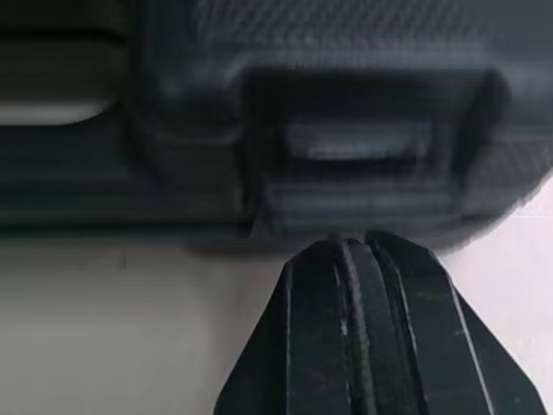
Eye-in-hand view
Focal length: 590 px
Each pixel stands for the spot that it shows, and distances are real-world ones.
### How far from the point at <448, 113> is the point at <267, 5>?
1.1 in.

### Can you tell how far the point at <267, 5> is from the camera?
2.8 in.

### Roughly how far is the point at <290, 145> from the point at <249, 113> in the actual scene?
0.3 in.

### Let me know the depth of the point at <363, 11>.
2.8 in.

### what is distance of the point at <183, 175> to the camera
3.3 in.

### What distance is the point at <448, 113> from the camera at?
3.1 in.

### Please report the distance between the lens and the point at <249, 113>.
2.9 in.

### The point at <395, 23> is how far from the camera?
2.8 in.

